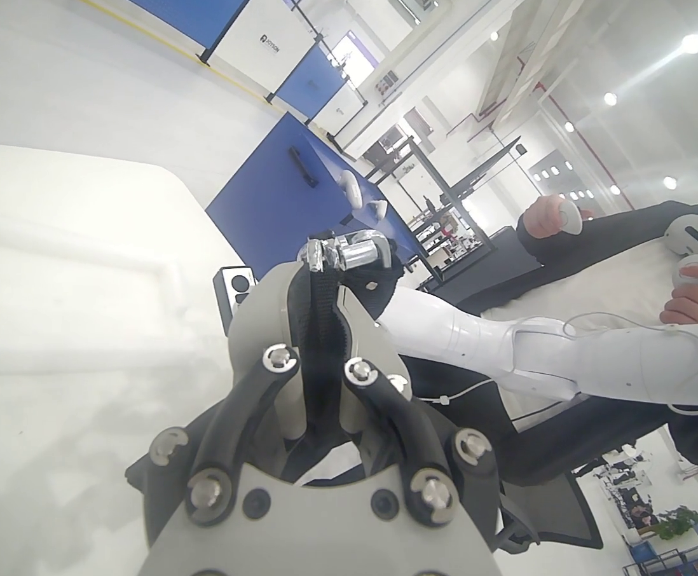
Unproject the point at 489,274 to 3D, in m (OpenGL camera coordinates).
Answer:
(0.703, 0.068, -1.574)

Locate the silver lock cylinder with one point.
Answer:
[355, 251]

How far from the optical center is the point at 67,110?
127.1 cm

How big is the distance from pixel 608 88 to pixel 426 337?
684.2 centimetres

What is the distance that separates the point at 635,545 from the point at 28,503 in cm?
725.7

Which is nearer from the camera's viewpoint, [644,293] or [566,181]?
[644,293]

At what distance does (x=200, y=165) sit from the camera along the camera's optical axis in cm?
195.2

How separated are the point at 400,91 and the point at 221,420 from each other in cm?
603.1

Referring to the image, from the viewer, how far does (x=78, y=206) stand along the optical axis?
38.9 cm

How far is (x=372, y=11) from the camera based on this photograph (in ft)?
17.23

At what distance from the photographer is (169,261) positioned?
0.41 metres

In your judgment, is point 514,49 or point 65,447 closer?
point 65,447

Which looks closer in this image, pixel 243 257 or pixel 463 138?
pixel 243 257

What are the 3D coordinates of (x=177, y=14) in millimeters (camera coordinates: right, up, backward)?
(-1512, 2432, -2466)

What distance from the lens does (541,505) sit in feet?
3.77

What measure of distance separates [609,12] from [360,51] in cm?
379.3

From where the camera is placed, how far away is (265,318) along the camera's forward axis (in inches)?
4.16

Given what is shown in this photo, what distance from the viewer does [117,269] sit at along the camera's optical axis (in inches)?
14.51
